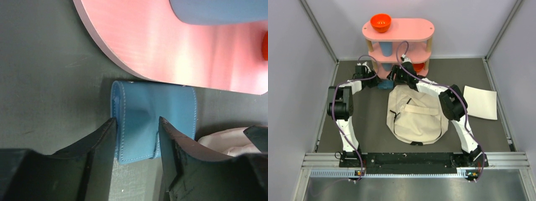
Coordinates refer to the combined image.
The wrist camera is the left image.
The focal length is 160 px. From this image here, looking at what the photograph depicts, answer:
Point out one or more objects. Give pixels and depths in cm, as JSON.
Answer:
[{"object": "blue wallet", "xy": [138, 105], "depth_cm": 14.4}]

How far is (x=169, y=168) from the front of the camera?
10.0 cm

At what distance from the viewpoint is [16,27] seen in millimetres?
113

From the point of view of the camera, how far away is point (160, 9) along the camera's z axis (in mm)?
142

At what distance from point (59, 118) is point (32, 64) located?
1.85 inches

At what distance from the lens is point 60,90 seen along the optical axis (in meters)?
0.134

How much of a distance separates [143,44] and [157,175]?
16.3 centimetres

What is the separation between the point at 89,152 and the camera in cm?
7.3

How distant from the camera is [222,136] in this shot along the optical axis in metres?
0.239

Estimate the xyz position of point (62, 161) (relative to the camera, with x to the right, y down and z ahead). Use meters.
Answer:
(-0.021, 0.017, 0.046)

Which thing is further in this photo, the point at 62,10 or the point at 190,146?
the point at 62,10

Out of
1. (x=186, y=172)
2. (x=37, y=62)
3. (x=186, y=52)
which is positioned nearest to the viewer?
(x=186, y=172)

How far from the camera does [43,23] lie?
12.1 cm

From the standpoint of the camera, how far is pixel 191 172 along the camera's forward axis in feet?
0.194

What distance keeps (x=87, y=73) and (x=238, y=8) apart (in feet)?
0.411

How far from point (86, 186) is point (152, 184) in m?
0.166

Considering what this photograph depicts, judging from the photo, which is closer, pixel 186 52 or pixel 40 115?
pixel 40 115

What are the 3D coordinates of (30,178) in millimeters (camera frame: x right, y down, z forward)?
(-25, 18, 38)
